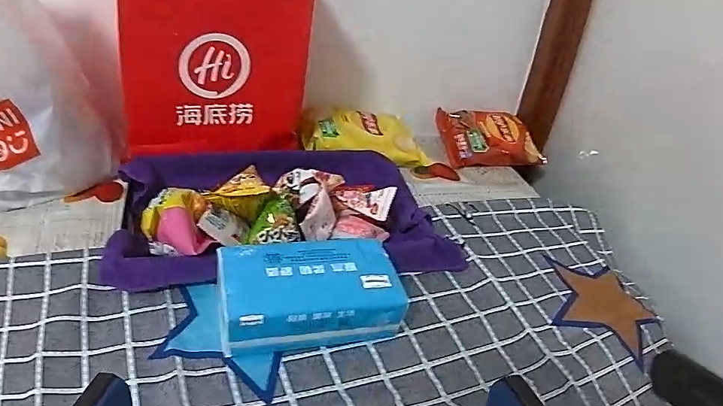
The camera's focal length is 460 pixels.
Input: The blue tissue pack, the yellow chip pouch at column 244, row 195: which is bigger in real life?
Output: the blue tissue pack
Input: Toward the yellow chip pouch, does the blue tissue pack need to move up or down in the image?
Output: up
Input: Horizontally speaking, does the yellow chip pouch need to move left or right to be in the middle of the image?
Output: right
